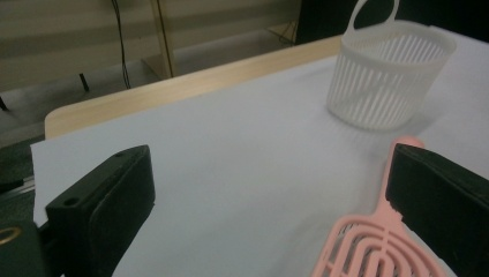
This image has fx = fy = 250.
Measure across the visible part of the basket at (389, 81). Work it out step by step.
Actual size ≈ 15.7 cm
Edge pixels: (346, 122), (408, 21)
Size in pixels = sqrt((408 - 346)^2 + (122 - 21)^2) = 119 px
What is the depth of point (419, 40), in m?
0.318
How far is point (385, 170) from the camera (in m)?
0.255
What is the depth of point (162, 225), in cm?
21.1
